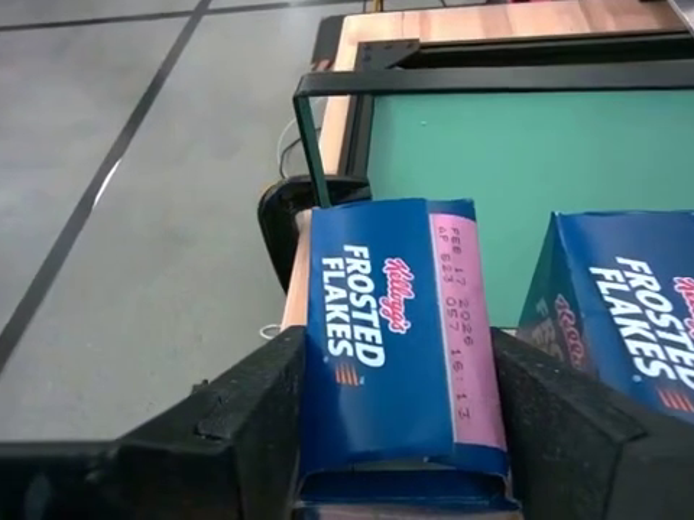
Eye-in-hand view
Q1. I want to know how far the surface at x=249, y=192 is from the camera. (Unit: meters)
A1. roughly 1.6 meters

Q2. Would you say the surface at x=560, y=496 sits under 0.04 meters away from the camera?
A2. no

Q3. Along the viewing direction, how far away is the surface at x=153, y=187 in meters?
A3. roughly 1.7 meters

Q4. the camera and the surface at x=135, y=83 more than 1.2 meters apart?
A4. yes

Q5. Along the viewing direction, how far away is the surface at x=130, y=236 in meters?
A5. roughly 1.6 meters

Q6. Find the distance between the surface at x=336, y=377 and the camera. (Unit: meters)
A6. roughly 0.1 meters

